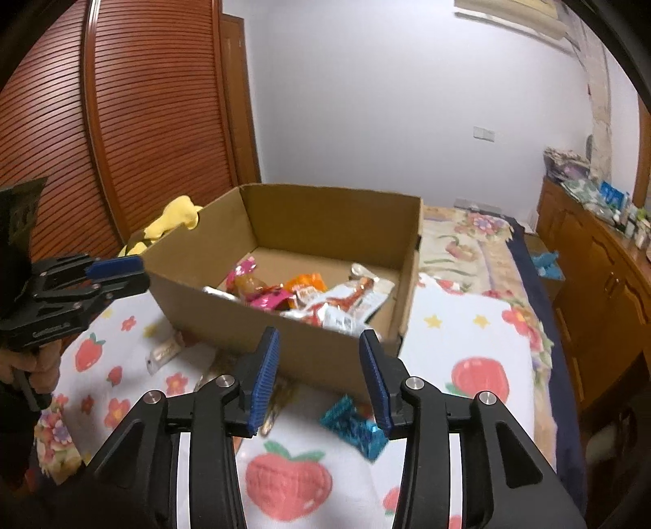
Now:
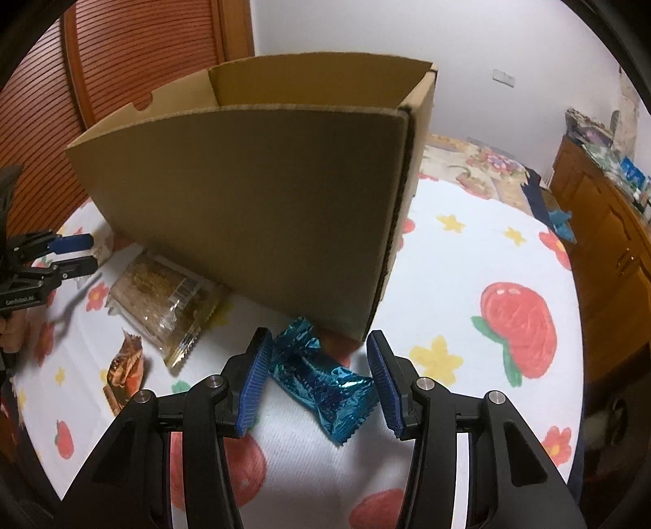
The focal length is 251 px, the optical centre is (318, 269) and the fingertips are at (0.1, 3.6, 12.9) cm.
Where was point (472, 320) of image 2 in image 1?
[446, 386]
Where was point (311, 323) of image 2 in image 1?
[351, 398]
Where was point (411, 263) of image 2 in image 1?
[406, 355]
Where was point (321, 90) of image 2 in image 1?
[337, 222]
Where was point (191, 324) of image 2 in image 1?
[274, 405]
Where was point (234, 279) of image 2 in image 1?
[295, 372]
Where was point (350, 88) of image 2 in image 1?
[360, 222]
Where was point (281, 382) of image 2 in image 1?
[338, 433]
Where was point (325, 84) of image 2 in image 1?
[340, 217]
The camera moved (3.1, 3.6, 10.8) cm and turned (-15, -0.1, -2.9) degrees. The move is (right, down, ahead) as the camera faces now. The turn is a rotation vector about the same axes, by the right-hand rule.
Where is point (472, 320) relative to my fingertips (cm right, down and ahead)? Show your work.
In image 1: (446, 386)
Lens distortion: too large to triangulate
Depth ≈ 13.8 cm
Right of the camera ≈ 10.0 cm
Down from the camera ≈ 3.3 cm
From the fingertips = (right, down, depth) - fingertips = (10.0, 3.3, 13.8) - (0.1, 3.6, 12.9) = (9.9, -0.3, 0.9) cm
Between the fingers? no
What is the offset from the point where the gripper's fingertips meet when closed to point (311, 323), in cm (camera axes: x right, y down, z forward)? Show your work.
In image 1: (351, 398)
Lens distortion: too large to triangulate
Depth ≈ 13.9 cm
Right of the camera = (x - centre x) × depth / focal length = (311 - 318) × 13.9 / 251 = -0.4 cm
Down from the camera = (y - centre y) × depth / focal length = (323 - 269) × 13.9 / 251 = 3.0 cm
From the fingertips = (right, down, depth) - fingertips = (-0.4, 3.0, 13.9) - (0.1, 3.6, 12.9) = (-0.5, -0.6, 1.0) cm
Between the fingers? maybe
